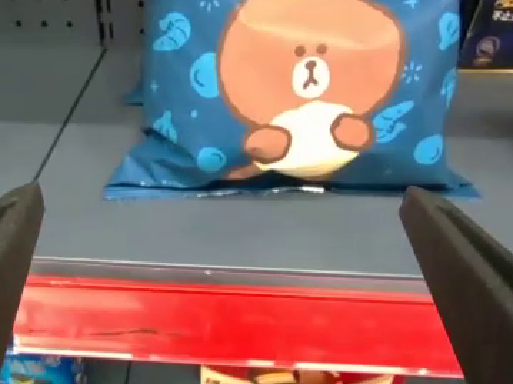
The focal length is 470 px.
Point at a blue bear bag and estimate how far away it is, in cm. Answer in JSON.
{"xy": [300, 79], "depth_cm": 24.3}
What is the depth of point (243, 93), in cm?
24.4
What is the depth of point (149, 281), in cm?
23.1
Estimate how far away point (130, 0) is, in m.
0.434
